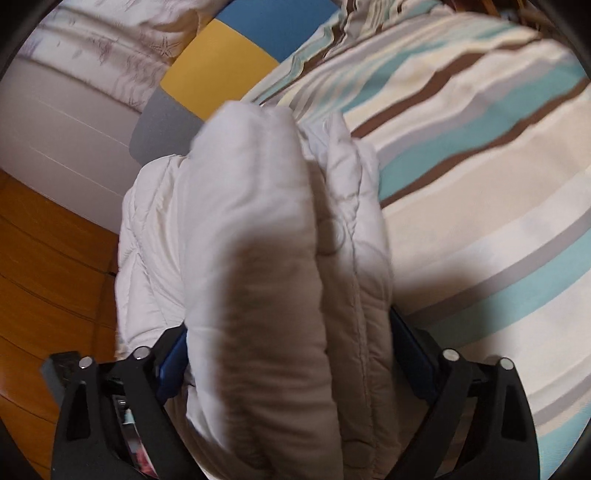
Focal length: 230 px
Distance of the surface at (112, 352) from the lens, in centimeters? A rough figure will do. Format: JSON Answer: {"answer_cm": 99}
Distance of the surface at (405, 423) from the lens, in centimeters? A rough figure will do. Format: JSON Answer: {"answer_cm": 7}
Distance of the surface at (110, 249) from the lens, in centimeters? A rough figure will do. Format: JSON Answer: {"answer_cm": 137}
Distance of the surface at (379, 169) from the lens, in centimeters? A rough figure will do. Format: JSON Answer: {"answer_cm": 14}
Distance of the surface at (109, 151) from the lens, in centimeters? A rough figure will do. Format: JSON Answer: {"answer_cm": 97}
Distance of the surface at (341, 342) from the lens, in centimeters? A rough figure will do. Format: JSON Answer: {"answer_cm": 8}
